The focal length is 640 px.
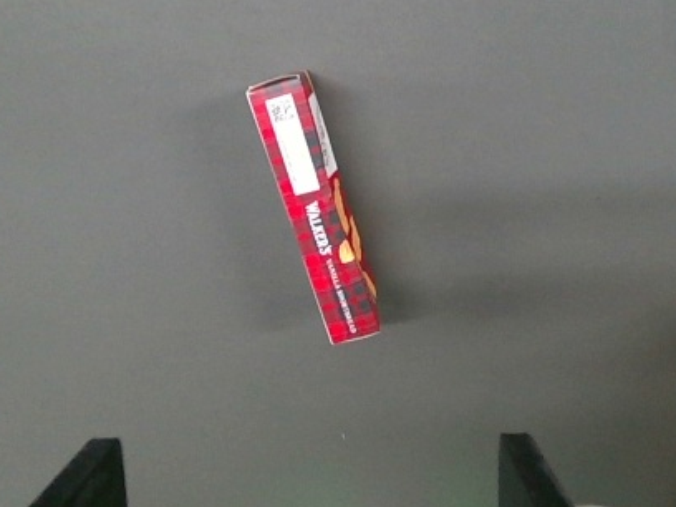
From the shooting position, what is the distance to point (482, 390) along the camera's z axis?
64.5 centimetres

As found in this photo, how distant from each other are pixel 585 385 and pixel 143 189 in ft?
1.536

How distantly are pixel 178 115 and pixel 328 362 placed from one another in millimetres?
275

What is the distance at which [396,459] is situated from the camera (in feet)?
2.220

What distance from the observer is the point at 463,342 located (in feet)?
2.060

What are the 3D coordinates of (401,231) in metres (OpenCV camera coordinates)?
(0.059, -0.021, 0.593)

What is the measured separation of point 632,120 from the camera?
21.58 inches

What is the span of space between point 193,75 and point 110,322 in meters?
0.257

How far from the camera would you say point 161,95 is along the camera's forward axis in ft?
1.844

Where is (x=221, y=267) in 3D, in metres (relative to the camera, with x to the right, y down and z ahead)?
(-0.110, 0.013, 0.614)

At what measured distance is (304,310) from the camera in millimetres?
625

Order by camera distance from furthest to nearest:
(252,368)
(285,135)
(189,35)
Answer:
(252,368)
(189,35)
(285,135)

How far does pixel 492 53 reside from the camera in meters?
0.535

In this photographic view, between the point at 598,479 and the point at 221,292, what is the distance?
1.440ft

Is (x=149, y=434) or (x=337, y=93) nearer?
(x=337, y=93)

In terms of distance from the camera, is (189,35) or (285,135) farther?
(189,35)

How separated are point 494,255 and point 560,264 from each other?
6.3 cm

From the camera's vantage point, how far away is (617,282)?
599mm

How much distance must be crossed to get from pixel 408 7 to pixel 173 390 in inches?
17.05

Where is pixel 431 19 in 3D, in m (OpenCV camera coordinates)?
(0.078, -0.196, 0.529)

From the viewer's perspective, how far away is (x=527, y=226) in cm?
58.5

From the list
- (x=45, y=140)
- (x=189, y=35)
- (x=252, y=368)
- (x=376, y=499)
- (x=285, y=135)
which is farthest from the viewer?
(x=376, y=499)

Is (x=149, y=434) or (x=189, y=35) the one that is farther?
(x=149, y=434)
